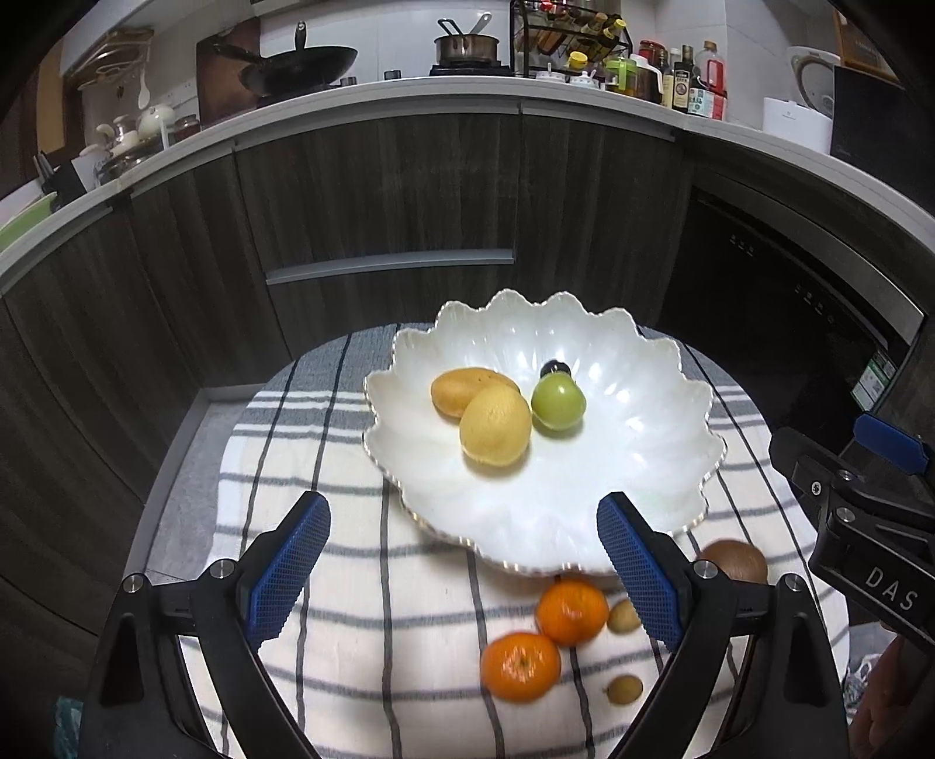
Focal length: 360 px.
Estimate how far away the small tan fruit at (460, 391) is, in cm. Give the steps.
Real size: about 6.5 cm
Opposite edges: (433, 403), (501, 374)
Size in pixels = sqrt((501 - 433)^2 + (403 - 374)^2) = 74 px
Depth = focal length * real size / size in pixels = 360 * 6.5 / 74 = 31.6 cm
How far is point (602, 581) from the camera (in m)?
0.219
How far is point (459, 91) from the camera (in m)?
0.477
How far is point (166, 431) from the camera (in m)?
0.766
